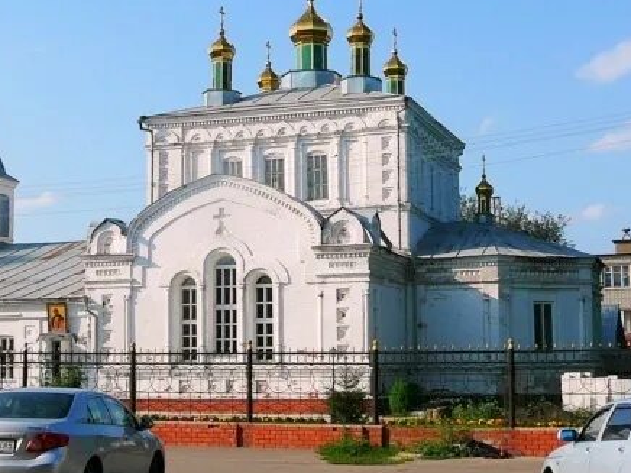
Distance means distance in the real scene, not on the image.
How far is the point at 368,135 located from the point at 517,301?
23.8 ft

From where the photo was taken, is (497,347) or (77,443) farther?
(497,347)

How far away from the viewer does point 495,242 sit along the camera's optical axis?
3979 centimetres

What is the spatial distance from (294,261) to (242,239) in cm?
170

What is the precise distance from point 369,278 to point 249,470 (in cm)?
1606

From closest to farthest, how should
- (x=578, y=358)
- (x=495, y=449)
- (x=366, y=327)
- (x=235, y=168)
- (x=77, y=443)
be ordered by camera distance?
1. (x=77, y=443)
2. (x=495, y=449)
3. (x=578, y=358)
4. (x=366, y=327)
5. (x=235, y=168)

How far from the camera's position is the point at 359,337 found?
34823 mm

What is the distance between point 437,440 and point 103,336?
55.7 ft

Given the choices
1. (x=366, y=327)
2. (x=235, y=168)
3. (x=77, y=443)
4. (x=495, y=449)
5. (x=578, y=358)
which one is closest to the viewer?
(x=77, y=443)

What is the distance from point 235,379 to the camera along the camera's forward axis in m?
33.8

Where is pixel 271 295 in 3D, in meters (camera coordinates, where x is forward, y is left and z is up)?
(36.50, 1.27, -1.71)

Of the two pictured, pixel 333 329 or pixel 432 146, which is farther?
pixel 432 146

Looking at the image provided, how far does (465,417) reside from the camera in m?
25.1

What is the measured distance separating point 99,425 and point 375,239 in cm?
2234

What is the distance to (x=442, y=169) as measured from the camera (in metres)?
46.5

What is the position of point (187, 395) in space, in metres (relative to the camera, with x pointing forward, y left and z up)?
(33.75, 3.42, -4.26)

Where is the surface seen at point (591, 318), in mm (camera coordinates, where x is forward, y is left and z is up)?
(39203, -8363, -2508)

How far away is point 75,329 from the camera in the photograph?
38556 mm

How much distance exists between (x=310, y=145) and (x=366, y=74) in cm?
394

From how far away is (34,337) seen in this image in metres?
39.2

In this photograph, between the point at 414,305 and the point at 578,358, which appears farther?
the point at 414,305

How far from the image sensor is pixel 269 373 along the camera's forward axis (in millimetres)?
33574

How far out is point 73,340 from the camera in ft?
126
